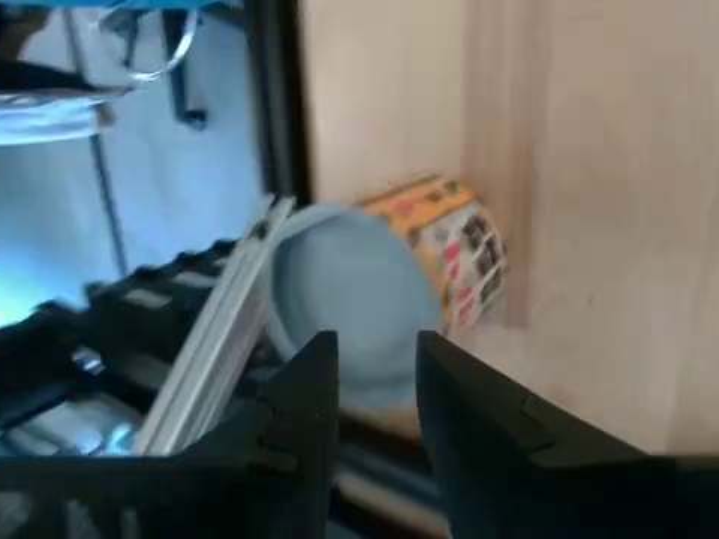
Q: Looking at this photo, what's the depth of pixel [513, 475]? (Unit: cm)
A: 6.9 cm
Q: is the can seen at [463, 255] further away than 9 cm from cam
Return a boolean.
A: true
Q: please estimate depth for pixel [367, 98]
(Unit: cm)
A: 19.1 cm
Q: Of pixel [33, 430] and pixel [635, 259], which is a longer way from the camera?
A: pixel [33, 430]
Q: What's the camera's distance to pixel [498, 478]? (Unit: cm)
A: 7.4 cm
